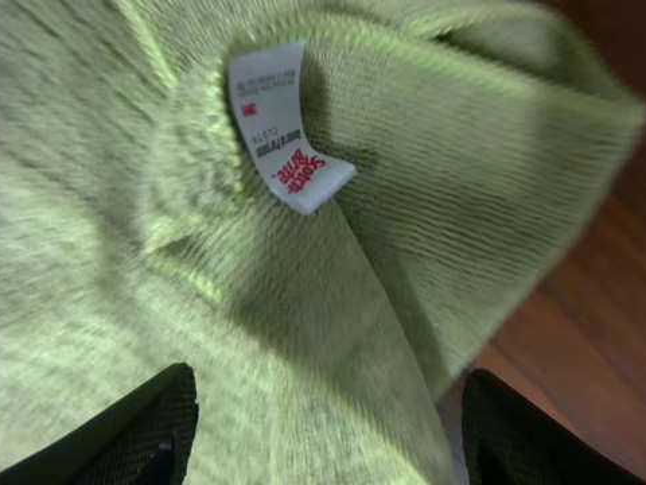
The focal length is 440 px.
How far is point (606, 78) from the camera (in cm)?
12.4
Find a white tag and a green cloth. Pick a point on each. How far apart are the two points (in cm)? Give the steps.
White tag: at (306, 175), depth: about 11.5 cm
Green cloth: at (111, 260), depth: about 12.9 cm
Offset across the image: about 6.3 cm
Depth offset = 12.9 - 11.5 = 1.4 cm
Straight-line distance = sqrt(offset across the image^2 + depth offset^2) = sqrt(6.3^2 + 1.4^2) = 6.5 cm
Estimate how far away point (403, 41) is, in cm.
11.4
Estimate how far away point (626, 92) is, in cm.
12.7
